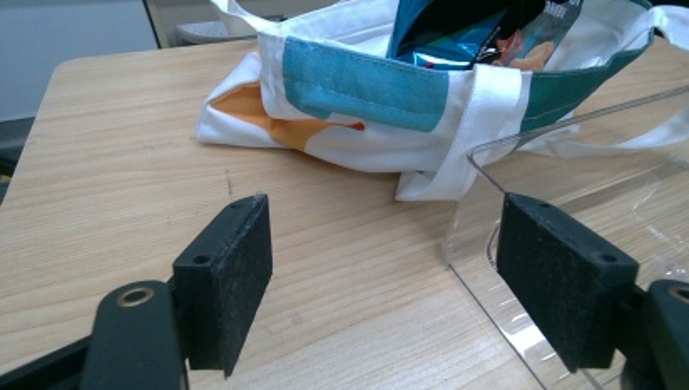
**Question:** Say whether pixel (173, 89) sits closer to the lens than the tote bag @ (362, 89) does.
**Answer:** No

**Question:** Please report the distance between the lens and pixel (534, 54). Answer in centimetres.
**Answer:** ~23.8 cm

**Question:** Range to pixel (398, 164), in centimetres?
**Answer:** ~24.3 cm

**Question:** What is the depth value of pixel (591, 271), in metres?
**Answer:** ~0.068 m

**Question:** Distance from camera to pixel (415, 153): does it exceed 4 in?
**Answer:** Yes

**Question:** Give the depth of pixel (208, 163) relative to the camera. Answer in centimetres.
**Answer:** ~29.4 cm

